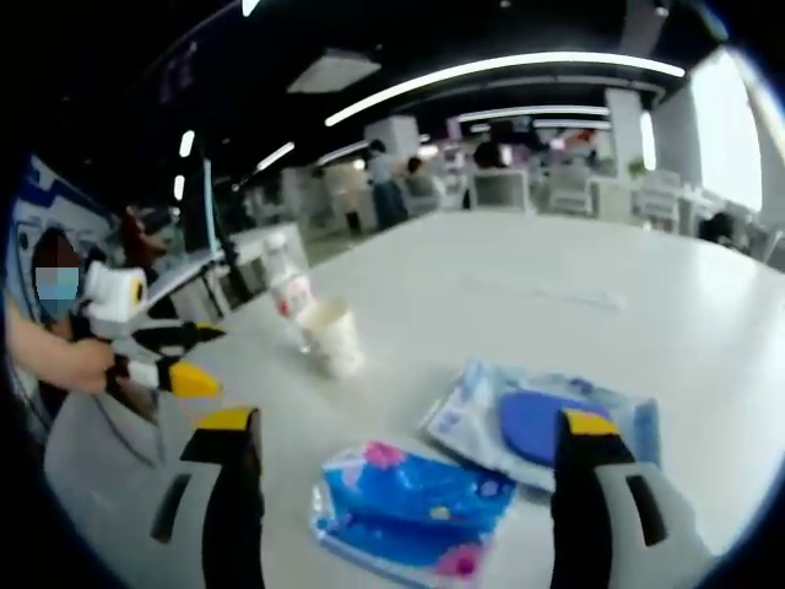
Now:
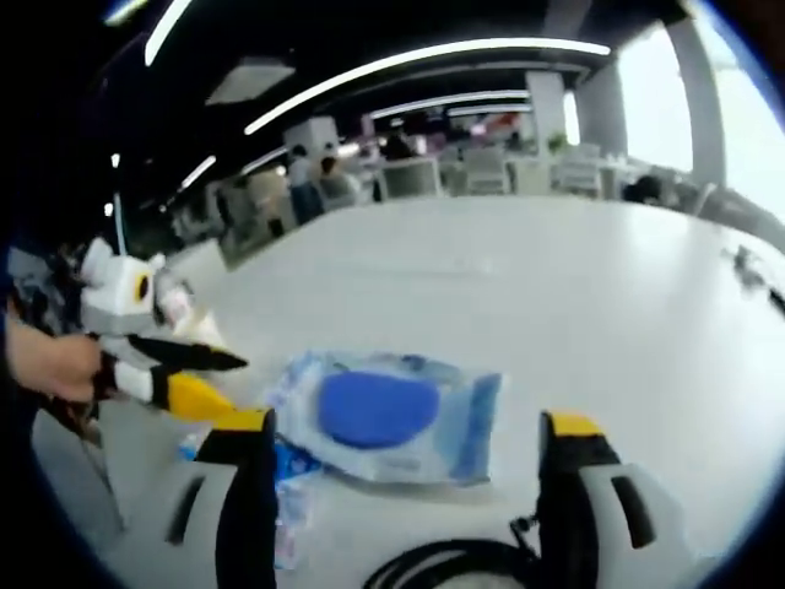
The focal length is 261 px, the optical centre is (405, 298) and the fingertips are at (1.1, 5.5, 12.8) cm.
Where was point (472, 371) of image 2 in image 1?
[634, 398]
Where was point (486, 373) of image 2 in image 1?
[644, 401]
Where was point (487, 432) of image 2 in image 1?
[654, 453]
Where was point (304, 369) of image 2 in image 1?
[476, 385]
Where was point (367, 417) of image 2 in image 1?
[549, 436]
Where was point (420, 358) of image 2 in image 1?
[586, 383]
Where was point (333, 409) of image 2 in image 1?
[517, 427]
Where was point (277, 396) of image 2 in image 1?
[449, 412]
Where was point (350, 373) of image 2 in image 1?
[524, 392]
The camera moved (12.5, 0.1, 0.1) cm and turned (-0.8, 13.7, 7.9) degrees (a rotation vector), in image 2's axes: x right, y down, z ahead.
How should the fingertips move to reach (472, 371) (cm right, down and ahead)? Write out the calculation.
Match in image 1: (634, 398)
Lens distortion: too large to triangulate
Estimated depth ≈ 22.2 cm
Right of the camera ≈ 6.0 cm
Down from the camera ≈ 6.5 cm
From the fingertips = (right, down, depth) - fingertips = (6.0, 6.5, 22.2) - (1.1, 5.5, 12.8) = (4.9, 1.0, 9.4) cm
Between the fingers? no
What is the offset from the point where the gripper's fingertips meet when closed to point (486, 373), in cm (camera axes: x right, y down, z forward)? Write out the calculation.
Match in image 1: (644, 401)
Lens distortion: too large to triangulate
Estimated depth ≈ 20.8 cm
Right of the camera ≈ 6.9 cm
Down from the camera ≈ 6.4 cm
From the fingertips = (right, down, depth) - fingertips = (6.9, 6.4, 20.8) - (1.1, 5.5, 12.8) = (5.8, 0.9, 8.0) cm
Between the fingers? no
